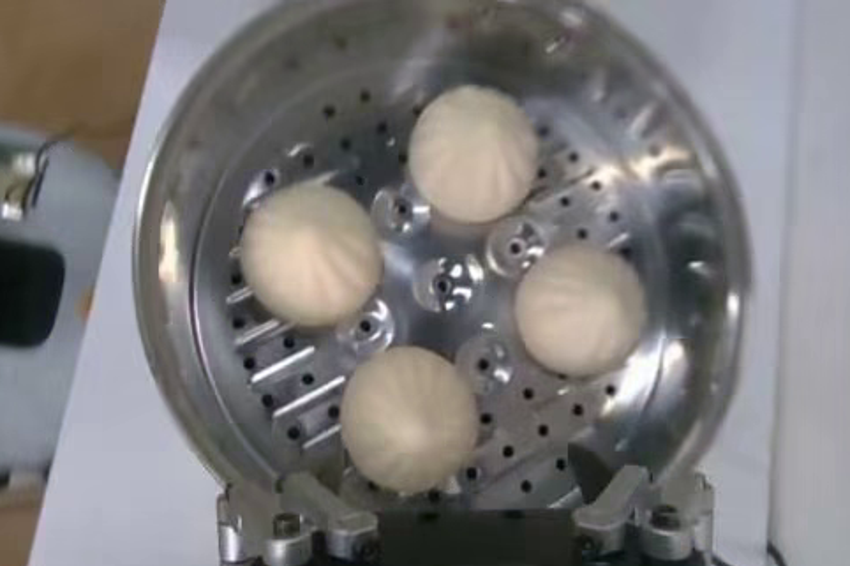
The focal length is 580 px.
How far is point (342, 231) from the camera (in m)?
0.296
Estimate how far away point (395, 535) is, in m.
0.160
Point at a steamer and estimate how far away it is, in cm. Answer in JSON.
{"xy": [704, 230], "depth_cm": 31.0}
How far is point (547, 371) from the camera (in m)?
0.342
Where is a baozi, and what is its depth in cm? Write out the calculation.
Location: (410, 415)
Opposite edges: (410, 346), (410, 494)
Apparent size = 494 - 346 = 148 px
Real size ≈ 7.5 cm
Depth = focal length × real size / apparent size = 580 × 7.5 / 148 = 29.4 cm
